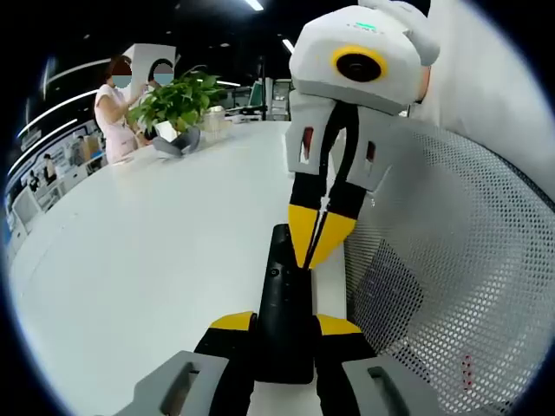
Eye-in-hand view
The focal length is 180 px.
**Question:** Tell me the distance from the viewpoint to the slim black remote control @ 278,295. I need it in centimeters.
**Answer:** 13cm.

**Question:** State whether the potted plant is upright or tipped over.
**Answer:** The potted plant is standing upright.

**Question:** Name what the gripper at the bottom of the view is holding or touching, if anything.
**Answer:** A long black object, likely a remote control.

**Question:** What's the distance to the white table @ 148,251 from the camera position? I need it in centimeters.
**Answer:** 17cm, roughly.

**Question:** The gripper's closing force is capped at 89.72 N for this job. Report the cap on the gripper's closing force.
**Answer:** 89.72 N

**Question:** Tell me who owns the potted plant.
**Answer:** Can't tell from the photo.

